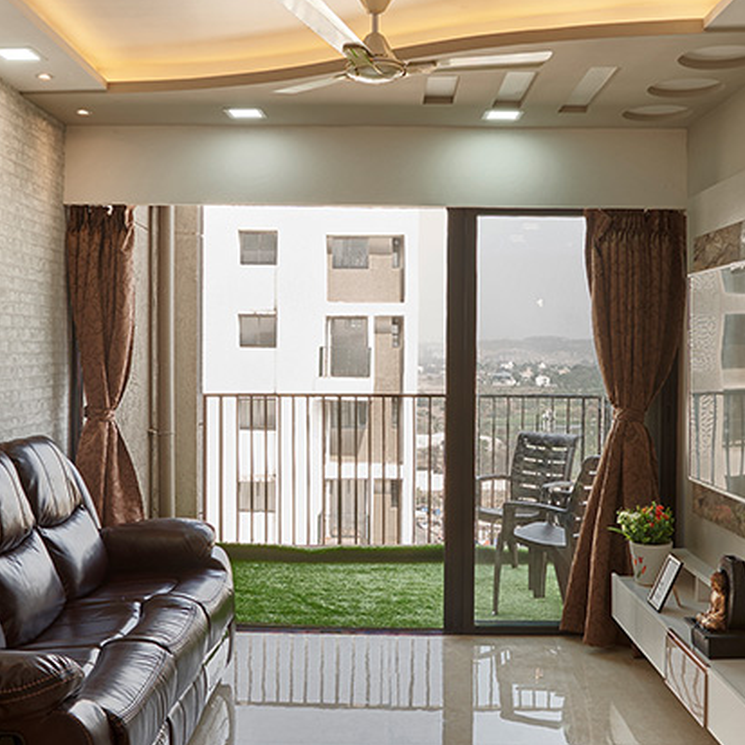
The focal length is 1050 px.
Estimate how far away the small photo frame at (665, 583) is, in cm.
448.0
